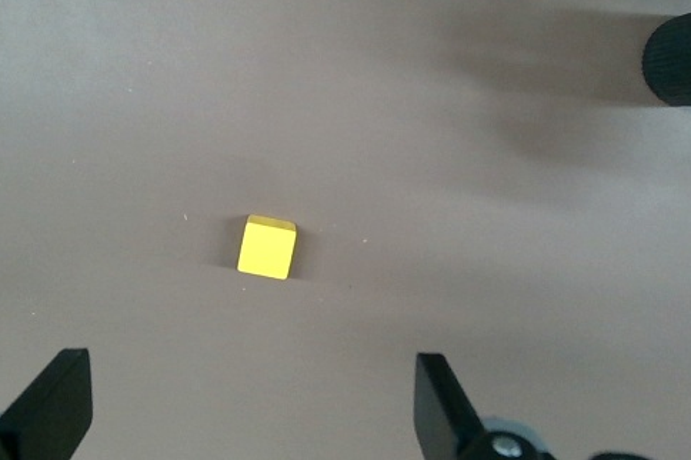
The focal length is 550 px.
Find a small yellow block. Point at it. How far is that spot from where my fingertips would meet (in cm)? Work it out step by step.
Where the fingertips would meet: pixel (258, 366), depth ≈ 16.4 cm
Small yellow block: pixel (267, 247), depth ≈ 53.8 cm
Ahead = object depth - fingertip depth = 53.8 - 16.4 = 37.4 cm
Right of the fingertips ≈ -1.6 cm
Down from the fingertips ≈ 2.1 cm
Distance = √(ahead² + right² + down²) = √(37.4² + (-1.6)² + 2.1²) = 37.5 cm
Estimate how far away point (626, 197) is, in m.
0.591
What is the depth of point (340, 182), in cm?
58.4
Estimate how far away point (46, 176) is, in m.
0.577
